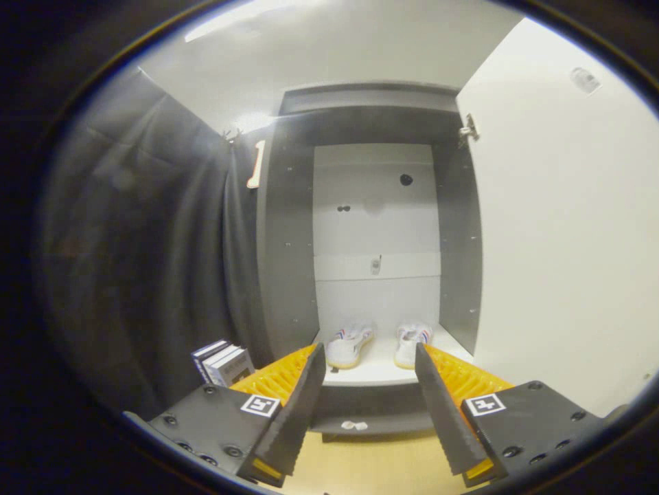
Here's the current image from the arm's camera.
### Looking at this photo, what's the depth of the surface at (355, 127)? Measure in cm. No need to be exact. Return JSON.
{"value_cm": 47}

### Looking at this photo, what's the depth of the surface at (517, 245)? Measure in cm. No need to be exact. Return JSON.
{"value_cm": 21}

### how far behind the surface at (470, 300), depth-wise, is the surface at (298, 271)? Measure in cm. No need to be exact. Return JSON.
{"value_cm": 12}

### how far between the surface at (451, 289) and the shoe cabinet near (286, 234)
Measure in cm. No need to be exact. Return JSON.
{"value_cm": 41}

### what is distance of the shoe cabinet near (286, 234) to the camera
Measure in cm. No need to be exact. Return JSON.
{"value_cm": 42}

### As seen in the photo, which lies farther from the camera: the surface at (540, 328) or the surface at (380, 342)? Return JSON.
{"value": "surface at (380, 342)"}

